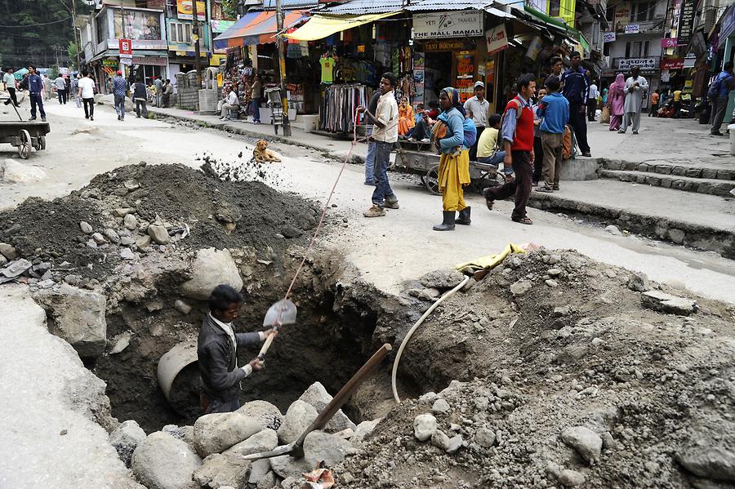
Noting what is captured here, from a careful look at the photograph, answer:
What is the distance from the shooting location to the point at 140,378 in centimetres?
528

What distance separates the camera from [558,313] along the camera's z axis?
3855 millimetres

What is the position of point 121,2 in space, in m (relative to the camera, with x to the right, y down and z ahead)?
(-18.49, -18.22, 40.78)

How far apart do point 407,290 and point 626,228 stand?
13.3 ft

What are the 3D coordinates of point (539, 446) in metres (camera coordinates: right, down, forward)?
(0.76, 0.90, 2.41)

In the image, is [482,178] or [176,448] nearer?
[176,448]

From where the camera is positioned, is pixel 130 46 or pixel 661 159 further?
pixel 130 46

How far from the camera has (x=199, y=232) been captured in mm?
5938

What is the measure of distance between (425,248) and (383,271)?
2.56 ft

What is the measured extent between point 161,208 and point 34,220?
1234mm

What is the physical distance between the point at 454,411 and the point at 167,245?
3.96m

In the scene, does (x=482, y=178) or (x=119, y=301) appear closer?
(x=119, y=301)

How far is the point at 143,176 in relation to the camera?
6.38 metres

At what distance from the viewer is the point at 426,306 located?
15.7ft

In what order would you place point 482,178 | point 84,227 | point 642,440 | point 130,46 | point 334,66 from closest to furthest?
point 642,440 → point 84,227 → point 482,178 → point 334,66 → point 130,46

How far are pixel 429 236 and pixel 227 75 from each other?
63.9 ft

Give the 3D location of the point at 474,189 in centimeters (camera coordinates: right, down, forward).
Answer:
(188, -96, 955)

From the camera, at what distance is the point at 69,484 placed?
8.47 ft

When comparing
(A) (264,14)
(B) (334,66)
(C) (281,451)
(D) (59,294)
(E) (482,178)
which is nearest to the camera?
(C) (281,451)

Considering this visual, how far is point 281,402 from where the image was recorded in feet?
19.8

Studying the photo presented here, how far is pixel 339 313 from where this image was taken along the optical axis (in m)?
5.40

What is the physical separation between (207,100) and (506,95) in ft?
49.1

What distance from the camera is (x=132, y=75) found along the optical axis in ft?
113
